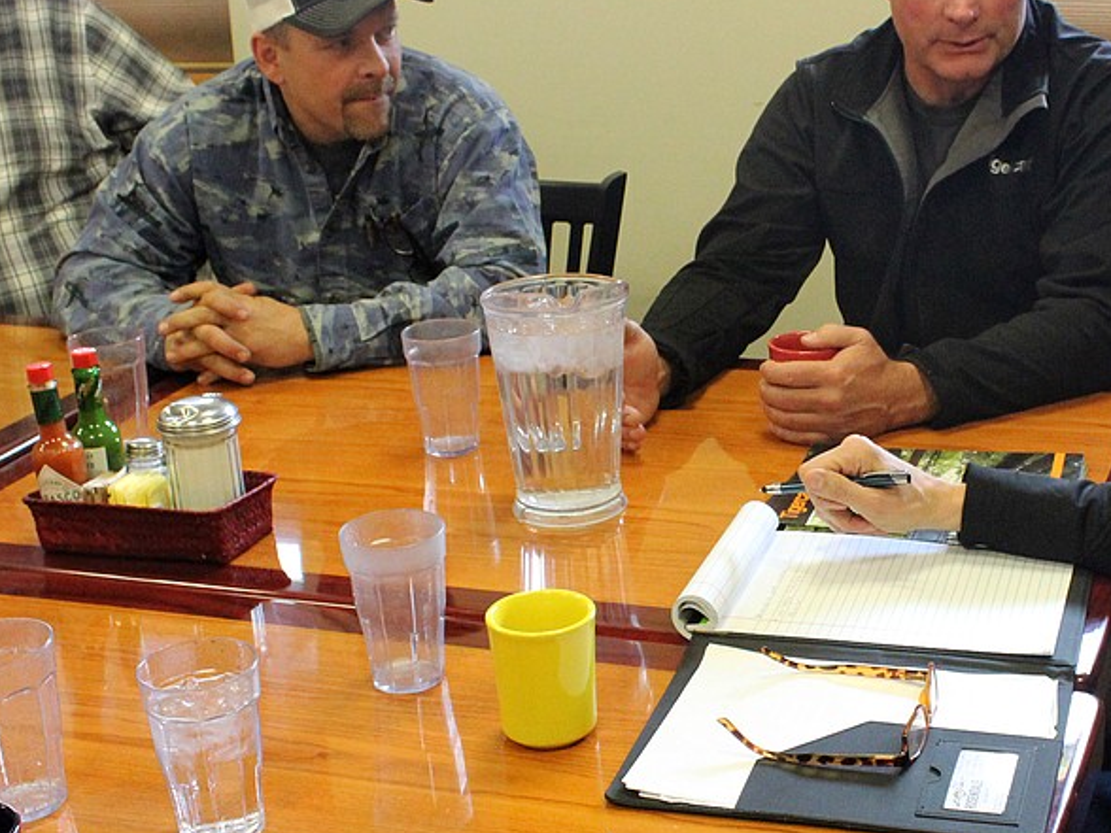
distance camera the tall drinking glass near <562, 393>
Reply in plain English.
The camera sees the tall drinking glass near <562, 393> at a depth of 207.8 centimetres.
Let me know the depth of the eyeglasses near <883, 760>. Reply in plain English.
From the lens, the eyeglasses near <883, 760> is about 167.1 centimetres away.
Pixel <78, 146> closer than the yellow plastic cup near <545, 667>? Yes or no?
No.
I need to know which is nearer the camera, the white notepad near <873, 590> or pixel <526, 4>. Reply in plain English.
When the white notepad near <873, 590> and pixel <526, 4> are compared by distance to the camera, the closer is the white notepad near <873, 590>.
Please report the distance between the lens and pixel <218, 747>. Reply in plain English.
Pixel <218, 747> is at a depth of 161.7 centimetres.
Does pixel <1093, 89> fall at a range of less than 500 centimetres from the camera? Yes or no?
Yes.
